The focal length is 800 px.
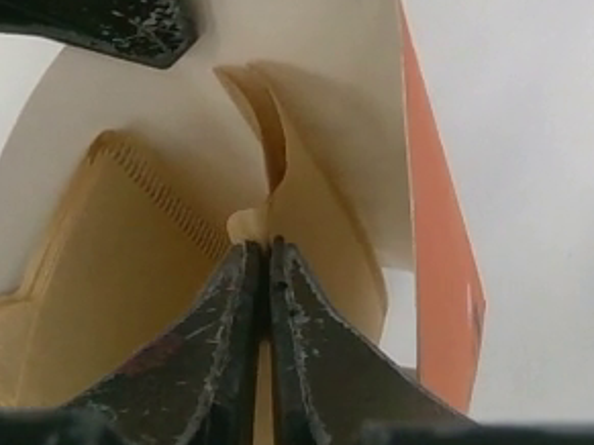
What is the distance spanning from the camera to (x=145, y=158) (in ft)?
0.56

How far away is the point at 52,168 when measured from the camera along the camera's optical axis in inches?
6.46

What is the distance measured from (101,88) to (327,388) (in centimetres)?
9.8

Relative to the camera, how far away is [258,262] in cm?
13.4

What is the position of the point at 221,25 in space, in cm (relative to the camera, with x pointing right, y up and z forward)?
(-1.4, 3.7, 14.9)

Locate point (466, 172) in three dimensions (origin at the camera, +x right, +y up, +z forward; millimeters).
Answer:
(77, 23, 366)

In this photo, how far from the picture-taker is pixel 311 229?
0.550 ft

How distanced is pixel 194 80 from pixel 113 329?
0.06 m

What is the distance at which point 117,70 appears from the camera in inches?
6.24

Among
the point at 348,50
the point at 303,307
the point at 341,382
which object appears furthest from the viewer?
the point at 348,50

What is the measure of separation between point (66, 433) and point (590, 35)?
38.7cm

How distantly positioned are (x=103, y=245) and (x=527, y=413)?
0.23 meters

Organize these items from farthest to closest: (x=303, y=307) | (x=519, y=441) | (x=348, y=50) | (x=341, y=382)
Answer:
(x=348, y=50)
(x=303, y=307)
(x=341, y=382)
(x=519, y=441)

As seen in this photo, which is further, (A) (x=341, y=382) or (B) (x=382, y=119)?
(B) (x=382, y=119)

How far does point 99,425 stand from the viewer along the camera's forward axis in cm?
3.5

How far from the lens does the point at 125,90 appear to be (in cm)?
16.1

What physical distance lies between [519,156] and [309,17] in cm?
24.2

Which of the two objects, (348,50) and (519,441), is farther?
(348,50)

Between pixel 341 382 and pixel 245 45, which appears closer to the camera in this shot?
pixel 341 382

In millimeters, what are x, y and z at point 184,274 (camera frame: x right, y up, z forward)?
(-26, -12, 186)

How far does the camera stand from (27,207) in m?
0.16

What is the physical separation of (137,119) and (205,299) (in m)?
0.07

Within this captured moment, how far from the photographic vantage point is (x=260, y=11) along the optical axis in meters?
0.14
